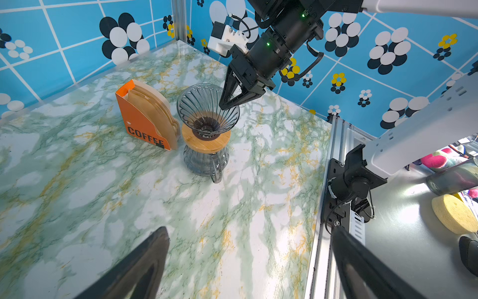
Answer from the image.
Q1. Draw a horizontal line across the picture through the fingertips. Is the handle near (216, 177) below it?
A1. No

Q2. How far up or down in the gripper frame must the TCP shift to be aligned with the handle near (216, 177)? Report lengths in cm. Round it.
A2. Down by 17 cm

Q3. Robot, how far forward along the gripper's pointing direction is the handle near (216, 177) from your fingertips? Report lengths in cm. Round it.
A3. ~25 cm

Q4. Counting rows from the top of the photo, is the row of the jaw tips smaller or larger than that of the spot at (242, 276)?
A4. Smaller

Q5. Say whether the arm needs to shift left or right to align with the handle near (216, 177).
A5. Left

